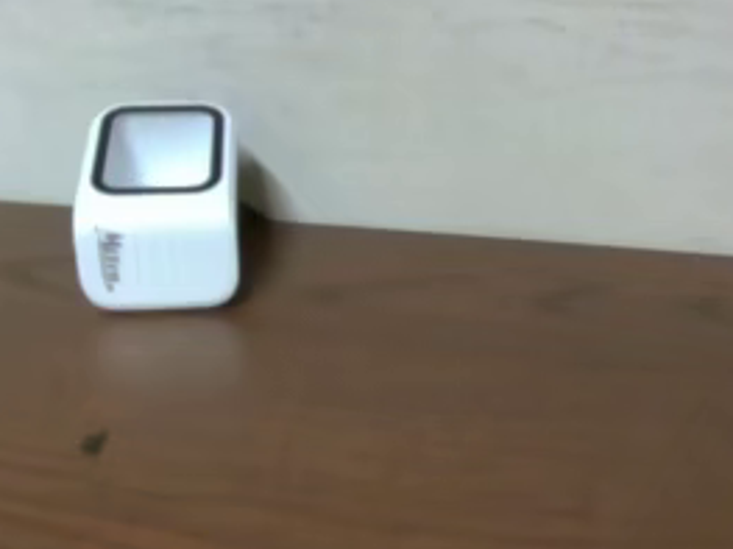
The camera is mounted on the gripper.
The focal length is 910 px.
Compared with the right side of the image, does the left side show less or more of the white barcode scanner?
[1] more [2] less
[1] more
Suppose the lens faces south horizontally: is the white barcode scanner more to the east or west of the image centre?
[1] east [2] west
[1] east
